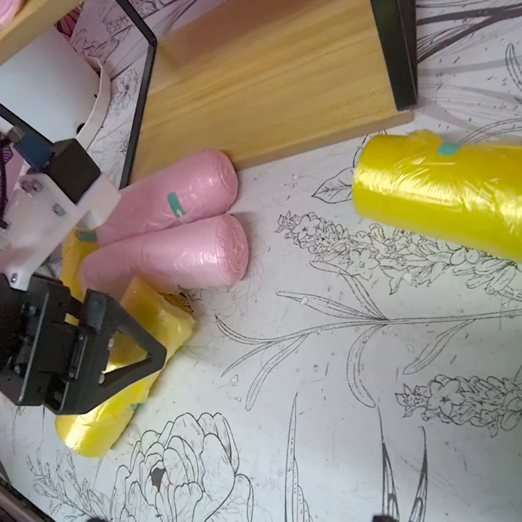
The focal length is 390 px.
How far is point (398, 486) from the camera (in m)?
0.22
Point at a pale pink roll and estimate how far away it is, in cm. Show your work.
Location: (194, 256)
Opposite edges: (156, 231), (171, 291)
Apparent size = √((171 - 156)² + (291 - 231)²) = 62 px
Real size ≈ 4.7 cm
Distance = focal length · real size / apparent size = 390 · 4.7 / 62 = 29.6 cm
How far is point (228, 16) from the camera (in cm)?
41.0
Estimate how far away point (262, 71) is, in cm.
35.9
